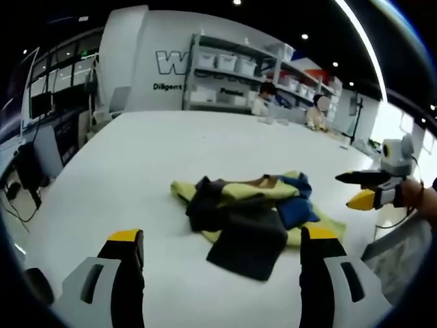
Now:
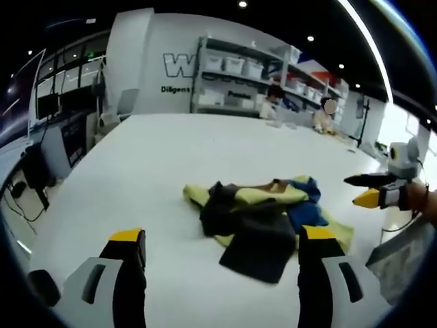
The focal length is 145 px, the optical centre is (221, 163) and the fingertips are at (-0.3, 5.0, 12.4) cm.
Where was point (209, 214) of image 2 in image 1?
[195, 210]
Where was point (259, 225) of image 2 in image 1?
[247, 220]
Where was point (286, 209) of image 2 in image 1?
[276, 205]
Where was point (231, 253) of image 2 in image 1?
[218, 250]
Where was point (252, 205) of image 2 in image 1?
[240, 200]
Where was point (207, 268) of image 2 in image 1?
[195, 265]
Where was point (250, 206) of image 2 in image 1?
[238, 201]
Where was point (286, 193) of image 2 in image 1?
[276, 188]
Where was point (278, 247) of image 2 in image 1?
[267, 243]
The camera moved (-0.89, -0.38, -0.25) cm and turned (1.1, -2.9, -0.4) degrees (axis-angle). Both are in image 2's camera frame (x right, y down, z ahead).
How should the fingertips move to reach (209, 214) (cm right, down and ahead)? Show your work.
Match in image 1: (195, 210)
Lens distortion: small
Without the rotation = (195, 210) rotated by (-1.1, 2.9, 0.4) degrees = (202, 213)
Parallax in x = 202 - 209 = -7 px, too small to triangulate
Depth by eye ≈ 19.6 cm
Right of the camera ≈ -1.8 cm
Down from the camera ≈ 7.2 cm
From the fingertips = (right, down, depth) - fingertips = (-1.8, 7.2, 19.6) - (-0.3, 5.0, 12.4) = (-1.5, 2.2, 7.2) cm
Between the fingers? no
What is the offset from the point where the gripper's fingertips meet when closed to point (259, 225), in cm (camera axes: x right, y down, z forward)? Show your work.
Match in image 1: (247, 220)
Lens distortion: small
Without the rotation = (247, 220) rotated by (-1.1, 2.9, 0.4) degrees = (254, 224)
Parallax in x = 254 - 259 = -5 px, too small to triangulate
Depth by eye ≈ 17.5 cm
Right of the camera ≈ 5.0 cm
Down from the camera ≈ 8.1 cm
From the fingertips = (right, down, depth) - fingertips = (5.0, 8.1, 17.5) - (-0.3, 5.0, 12.4) = (5.3, 3.1, 5.1) cm
Between the fingers? no
